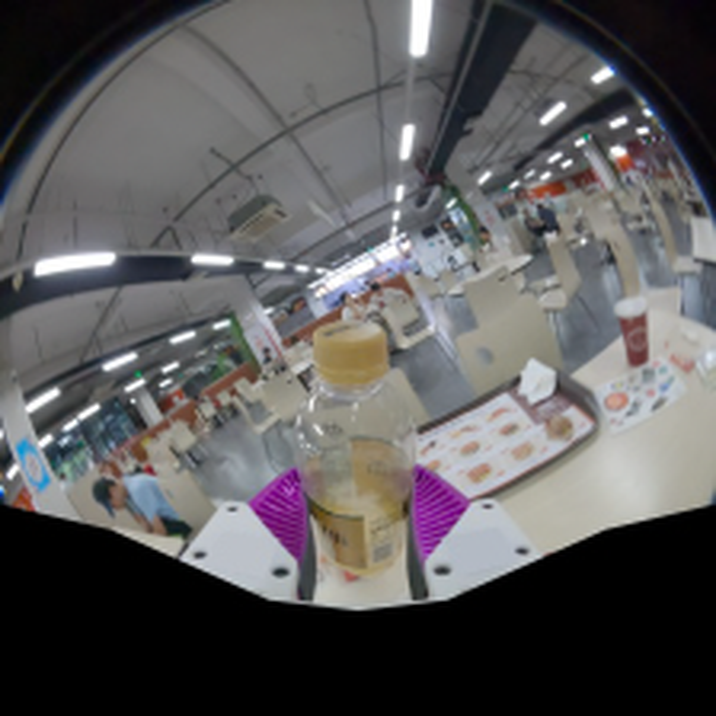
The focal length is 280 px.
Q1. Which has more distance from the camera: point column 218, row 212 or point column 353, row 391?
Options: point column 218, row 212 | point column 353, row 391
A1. point column 218, row 212

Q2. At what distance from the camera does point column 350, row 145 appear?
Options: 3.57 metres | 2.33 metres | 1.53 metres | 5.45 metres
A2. 3.57 metres

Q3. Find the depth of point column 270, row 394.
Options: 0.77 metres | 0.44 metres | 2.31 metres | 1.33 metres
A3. 2.31 metres

